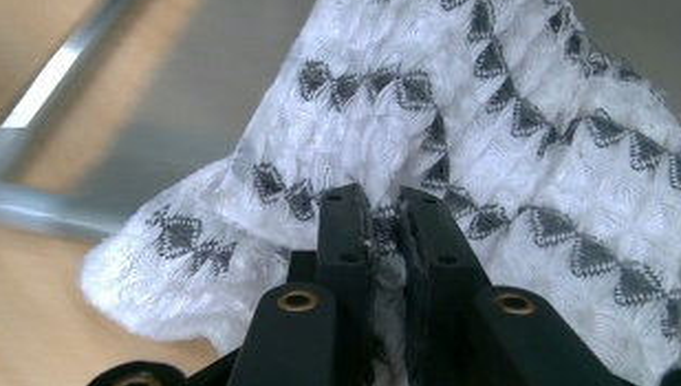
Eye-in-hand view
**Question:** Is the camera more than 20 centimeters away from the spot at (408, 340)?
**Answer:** no

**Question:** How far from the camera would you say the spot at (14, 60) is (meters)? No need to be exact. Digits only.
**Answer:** 0.16

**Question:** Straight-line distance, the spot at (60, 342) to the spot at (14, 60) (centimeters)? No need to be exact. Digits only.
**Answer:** 11

